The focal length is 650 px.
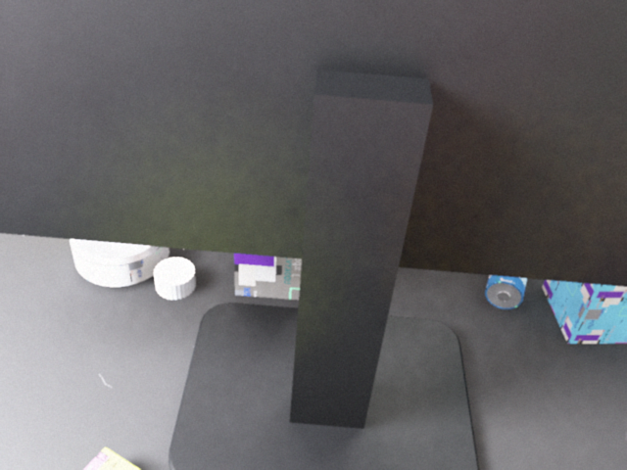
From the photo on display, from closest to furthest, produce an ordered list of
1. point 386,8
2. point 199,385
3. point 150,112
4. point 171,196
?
point 386,8 < point 150,112 < point 171,196 < point 199,385

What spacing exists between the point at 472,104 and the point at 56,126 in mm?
220

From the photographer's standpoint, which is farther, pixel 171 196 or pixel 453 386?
pixel 453 386

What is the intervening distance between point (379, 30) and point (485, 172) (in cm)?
10.1

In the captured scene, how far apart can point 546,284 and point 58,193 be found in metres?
0.44

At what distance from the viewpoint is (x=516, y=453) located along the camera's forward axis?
0.48 meters

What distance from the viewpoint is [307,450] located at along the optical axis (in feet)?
1.51

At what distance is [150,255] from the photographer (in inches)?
22.43

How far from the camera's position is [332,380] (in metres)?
0.44

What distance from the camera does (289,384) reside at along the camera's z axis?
19.74 inches

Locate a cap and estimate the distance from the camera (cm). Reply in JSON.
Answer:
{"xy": [174, 278], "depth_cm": 56.7}

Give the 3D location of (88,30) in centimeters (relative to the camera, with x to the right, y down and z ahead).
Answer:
(-10.8, -9.8, 31.2)

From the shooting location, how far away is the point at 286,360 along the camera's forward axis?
518mm

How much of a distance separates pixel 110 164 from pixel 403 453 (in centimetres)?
28.3

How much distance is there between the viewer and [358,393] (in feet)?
1.47

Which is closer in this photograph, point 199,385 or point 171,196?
point 171,196

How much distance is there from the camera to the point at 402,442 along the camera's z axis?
18.50 inches

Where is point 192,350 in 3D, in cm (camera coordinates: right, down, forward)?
(-9.9, 9.5, 53.2)
